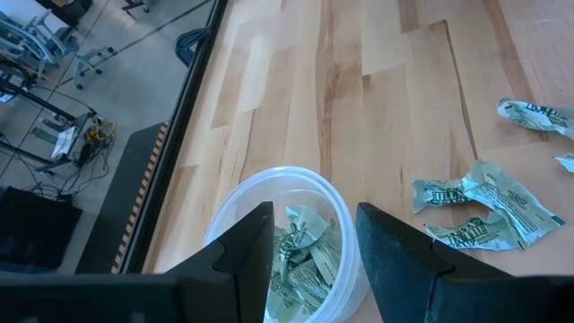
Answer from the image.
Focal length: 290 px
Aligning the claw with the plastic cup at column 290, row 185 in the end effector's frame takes 1.0 centimeters left and 2.5 centimeters down.
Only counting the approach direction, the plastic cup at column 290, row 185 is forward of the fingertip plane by 8.2 centimeters.
